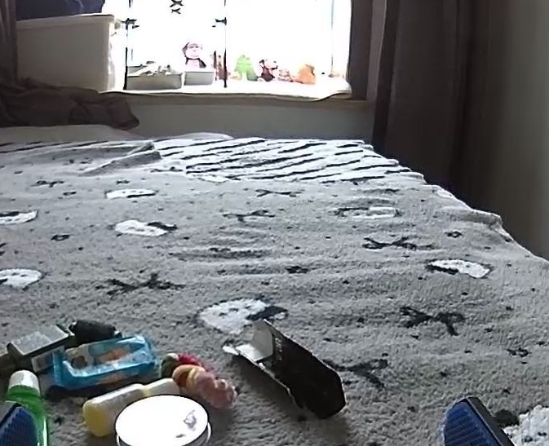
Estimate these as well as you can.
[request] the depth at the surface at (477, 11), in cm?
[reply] 175.0
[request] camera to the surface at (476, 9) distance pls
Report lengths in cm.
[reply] 175.1
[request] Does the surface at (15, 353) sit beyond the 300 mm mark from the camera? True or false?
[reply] True
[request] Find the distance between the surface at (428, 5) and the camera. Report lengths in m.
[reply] 1.710
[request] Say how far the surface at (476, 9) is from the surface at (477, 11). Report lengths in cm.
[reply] 0.8
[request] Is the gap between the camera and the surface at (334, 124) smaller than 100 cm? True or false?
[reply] False
